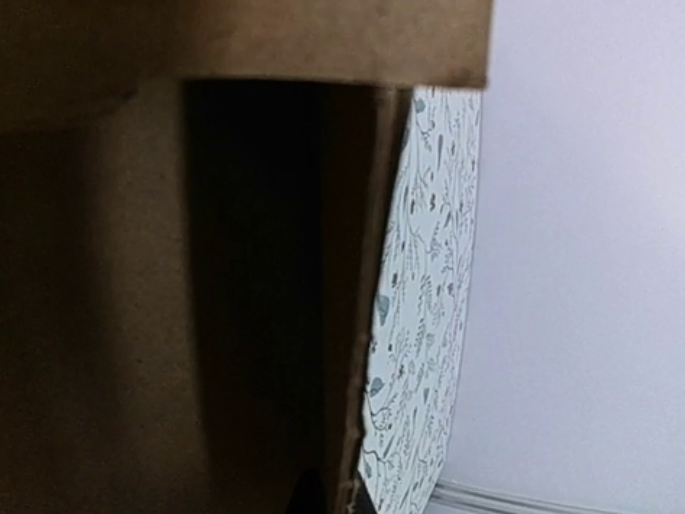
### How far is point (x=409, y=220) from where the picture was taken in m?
About 0.353 m.

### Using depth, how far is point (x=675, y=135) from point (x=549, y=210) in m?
Estimated: 0.192 m.

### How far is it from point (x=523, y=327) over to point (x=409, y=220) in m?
I get 0.384 m.

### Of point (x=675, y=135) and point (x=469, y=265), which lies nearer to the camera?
Point (x=675, y=135) is closer.

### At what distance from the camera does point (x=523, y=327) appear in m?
About 0.654 m from the camera.

